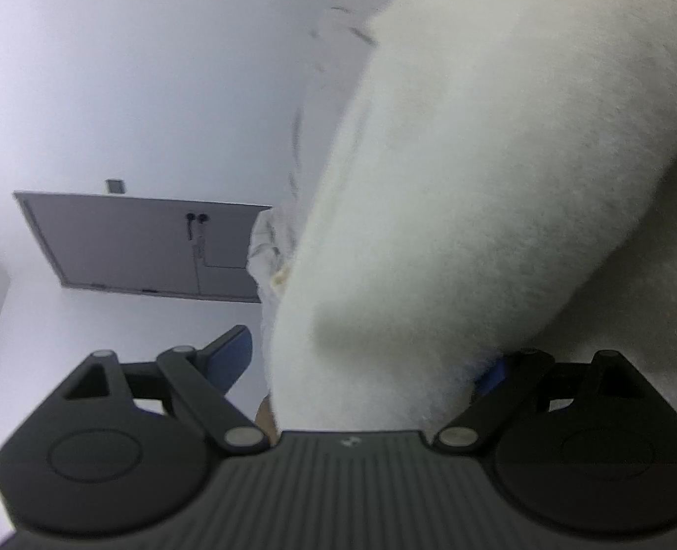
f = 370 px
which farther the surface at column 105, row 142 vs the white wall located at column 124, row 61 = surface at column 105, row 142
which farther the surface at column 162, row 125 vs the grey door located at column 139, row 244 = grey door located at column 139, row 244
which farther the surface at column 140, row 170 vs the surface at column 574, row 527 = surface at column 140, row 170
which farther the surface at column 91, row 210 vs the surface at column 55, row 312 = surface at column 55, row 312
